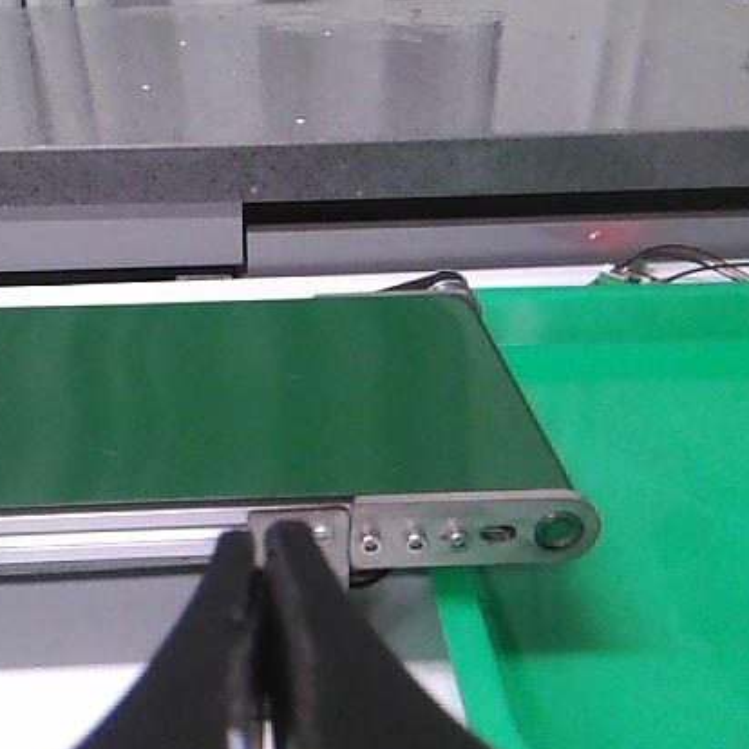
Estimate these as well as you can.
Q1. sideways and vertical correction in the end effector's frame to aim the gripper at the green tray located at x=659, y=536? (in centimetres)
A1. Aligning the claw with the green tray located at x=659, y=536 in gripper coordinates takes 16.1 cm right and 12.9 cm down.

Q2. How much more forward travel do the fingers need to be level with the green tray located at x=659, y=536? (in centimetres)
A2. Approx. 22.2 cm.

